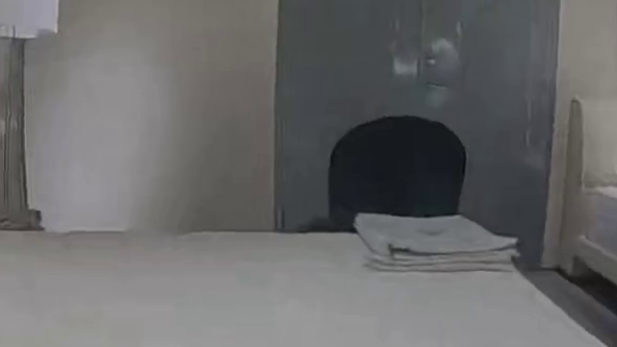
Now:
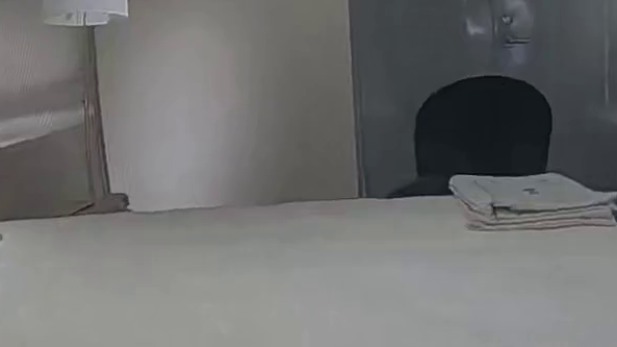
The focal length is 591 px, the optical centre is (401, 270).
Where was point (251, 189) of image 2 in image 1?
[164, 215]
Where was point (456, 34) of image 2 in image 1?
[381, 73]
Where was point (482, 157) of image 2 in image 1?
[393, 197]
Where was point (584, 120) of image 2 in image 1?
[501, 164]
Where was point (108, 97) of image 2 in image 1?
[31, 111]
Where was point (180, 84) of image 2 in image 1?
[104, 104]
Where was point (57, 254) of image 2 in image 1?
out of view
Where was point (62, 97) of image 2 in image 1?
out of view
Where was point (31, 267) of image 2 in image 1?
out of view
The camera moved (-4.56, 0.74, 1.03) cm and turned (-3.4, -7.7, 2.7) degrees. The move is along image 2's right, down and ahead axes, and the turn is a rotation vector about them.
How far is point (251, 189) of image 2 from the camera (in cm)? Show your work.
Match in image 1: (164, 215)
Lens distortion: too large to triangulate
Depth ≈ 294.3 cm
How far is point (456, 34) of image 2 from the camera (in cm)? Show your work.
Match in image 1: (381, 73)
Lens distortion: too large to triangulate
Depth ≈ 274.8 cm
